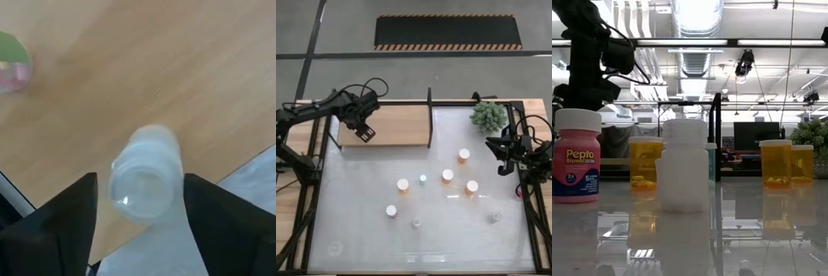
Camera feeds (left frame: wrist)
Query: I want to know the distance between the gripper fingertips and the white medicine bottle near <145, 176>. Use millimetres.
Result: 5 mm
